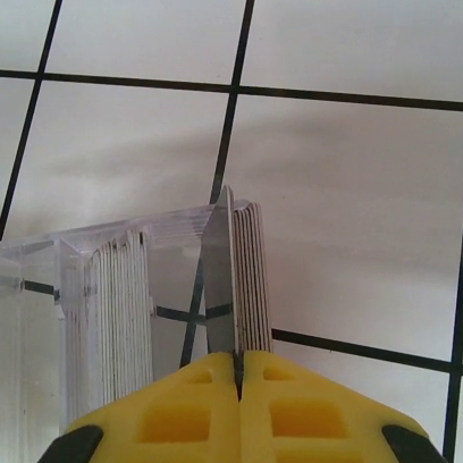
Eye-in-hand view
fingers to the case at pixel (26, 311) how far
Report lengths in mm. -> Something like 140 millimetres.
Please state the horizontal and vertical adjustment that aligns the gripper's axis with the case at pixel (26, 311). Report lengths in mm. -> Move 93 millimetres left and 55 millimetres down.
